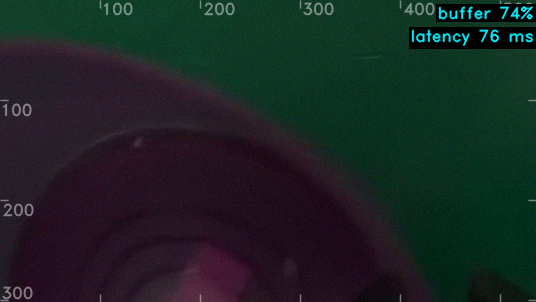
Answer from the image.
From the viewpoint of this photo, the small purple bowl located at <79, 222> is 5.2 inches away.
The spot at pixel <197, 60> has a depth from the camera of 5.0 inches.
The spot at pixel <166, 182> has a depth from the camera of 4.9 inches.
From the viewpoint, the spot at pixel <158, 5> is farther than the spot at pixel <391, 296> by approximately 1.6 inches.
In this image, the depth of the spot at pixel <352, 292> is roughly 4.5 inches.
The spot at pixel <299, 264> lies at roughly 4.6 inches from the camera.
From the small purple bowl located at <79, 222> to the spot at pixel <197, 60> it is 1.7 inches.
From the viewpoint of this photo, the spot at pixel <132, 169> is 4.9 inches away.
